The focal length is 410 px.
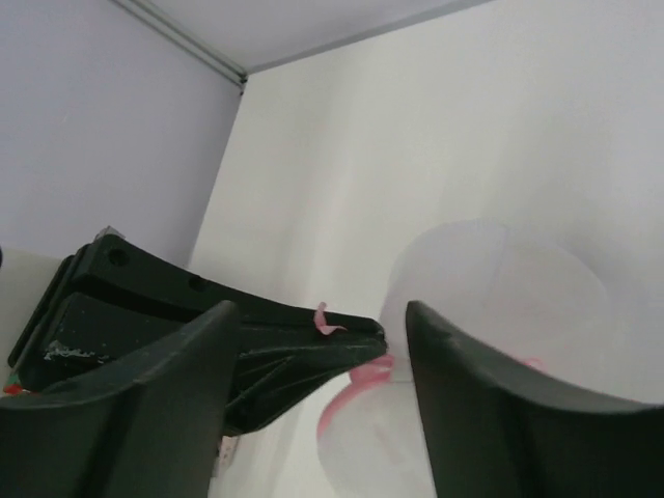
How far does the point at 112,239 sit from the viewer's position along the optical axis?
161 mm

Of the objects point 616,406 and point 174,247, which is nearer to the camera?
point 616,406

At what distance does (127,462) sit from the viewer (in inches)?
2.60

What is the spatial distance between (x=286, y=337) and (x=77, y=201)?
68.7cm

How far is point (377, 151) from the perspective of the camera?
527mm

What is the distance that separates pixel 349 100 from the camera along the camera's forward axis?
0.59m

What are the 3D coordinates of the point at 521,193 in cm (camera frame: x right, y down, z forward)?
(18.2, -5.7, 38.8)

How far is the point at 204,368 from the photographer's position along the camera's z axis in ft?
0.35

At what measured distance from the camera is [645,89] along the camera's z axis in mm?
342

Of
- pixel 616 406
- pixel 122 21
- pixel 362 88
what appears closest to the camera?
pixel 616 406

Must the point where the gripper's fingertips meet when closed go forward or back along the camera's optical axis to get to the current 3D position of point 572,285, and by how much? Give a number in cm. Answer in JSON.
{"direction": "forward", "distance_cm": 18.5}

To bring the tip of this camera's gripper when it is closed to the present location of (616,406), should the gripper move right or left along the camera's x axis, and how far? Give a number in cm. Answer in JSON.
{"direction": "right", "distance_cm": 4.6}

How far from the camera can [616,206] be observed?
33.2 cm

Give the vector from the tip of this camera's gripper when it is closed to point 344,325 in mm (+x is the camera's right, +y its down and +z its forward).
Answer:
(9, 11, 24)

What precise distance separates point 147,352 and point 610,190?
1.238 ft

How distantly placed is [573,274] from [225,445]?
0.47 meters

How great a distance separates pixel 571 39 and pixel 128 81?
694 millimetres

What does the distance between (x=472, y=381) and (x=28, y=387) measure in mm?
137

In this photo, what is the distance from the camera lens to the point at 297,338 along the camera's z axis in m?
0.17

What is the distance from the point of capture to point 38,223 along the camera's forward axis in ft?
2.16

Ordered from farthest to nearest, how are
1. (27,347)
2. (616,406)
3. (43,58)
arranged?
(43,58), (27,347), (616,406)

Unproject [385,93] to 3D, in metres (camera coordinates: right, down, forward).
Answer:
(0.072, -0.214, 0.547)

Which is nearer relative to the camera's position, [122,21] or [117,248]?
[117,248]

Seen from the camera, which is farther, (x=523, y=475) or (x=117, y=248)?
(x=117, y=248)

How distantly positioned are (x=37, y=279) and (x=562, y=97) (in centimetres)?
43.9

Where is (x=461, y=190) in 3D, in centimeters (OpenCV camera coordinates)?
(13.7, -6.6, 43.1)

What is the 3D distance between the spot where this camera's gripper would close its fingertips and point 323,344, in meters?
0.02
